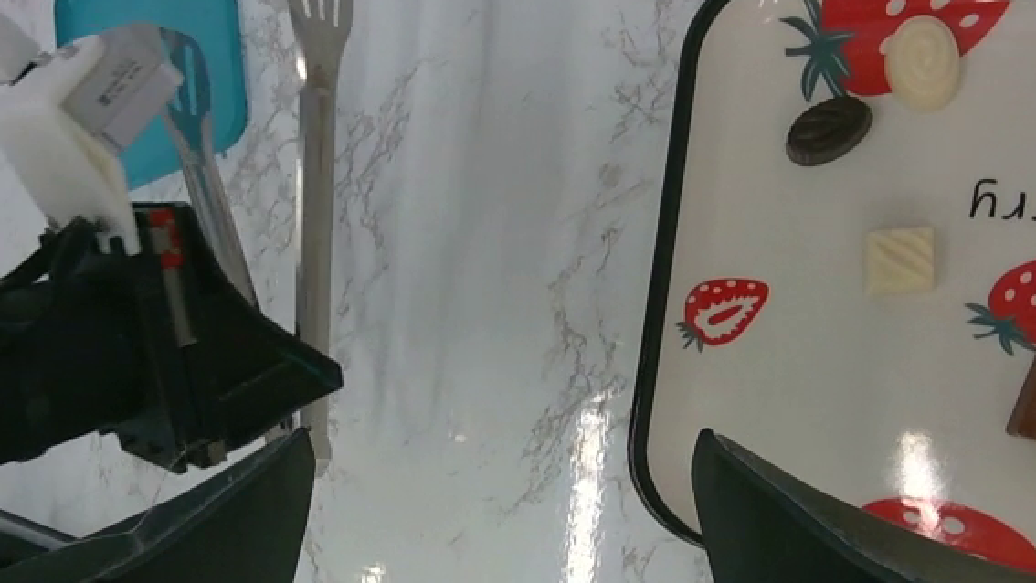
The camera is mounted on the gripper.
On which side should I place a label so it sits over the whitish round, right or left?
right
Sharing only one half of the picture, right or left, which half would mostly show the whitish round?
right
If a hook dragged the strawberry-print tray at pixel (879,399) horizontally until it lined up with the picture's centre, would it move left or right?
left
